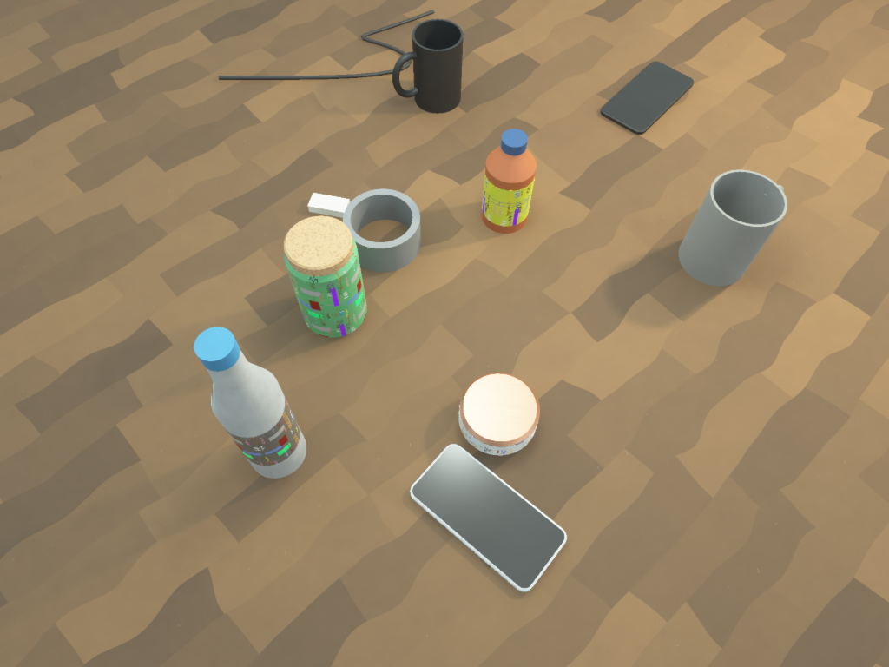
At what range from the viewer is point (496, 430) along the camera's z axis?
0.671 meters

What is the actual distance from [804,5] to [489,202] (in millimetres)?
737

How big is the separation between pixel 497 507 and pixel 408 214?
378mm

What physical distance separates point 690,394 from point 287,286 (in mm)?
491

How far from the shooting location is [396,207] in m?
0.830

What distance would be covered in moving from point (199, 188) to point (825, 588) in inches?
34.05

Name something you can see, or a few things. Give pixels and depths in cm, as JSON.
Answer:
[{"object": "bottle", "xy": [251, 406], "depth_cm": 54.9}]

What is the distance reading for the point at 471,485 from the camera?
668mm

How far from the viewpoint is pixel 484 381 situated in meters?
0.699

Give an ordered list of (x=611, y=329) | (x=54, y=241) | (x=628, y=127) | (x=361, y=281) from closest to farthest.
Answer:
(x=361, y=281) → (x=611, y=329) → (x=54, y=241) → (x=628, y=127)

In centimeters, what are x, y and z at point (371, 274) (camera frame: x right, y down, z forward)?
(-9.1, -7.4, 81.2)

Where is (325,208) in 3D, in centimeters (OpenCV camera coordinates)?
(-15.5, -16.4, 85.1)

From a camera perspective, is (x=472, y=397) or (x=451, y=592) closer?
(x=451, y=592)

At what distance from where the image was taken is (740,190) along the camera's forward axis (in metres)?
0.776

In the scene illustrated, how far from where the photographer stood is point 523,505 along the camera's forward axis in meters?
0.659

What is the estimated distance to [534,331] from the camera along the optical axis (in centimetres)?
77.2

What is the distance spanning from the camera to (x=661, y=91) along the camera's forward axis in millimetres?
977

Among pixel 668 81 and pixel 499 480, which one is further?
pixel 668 81
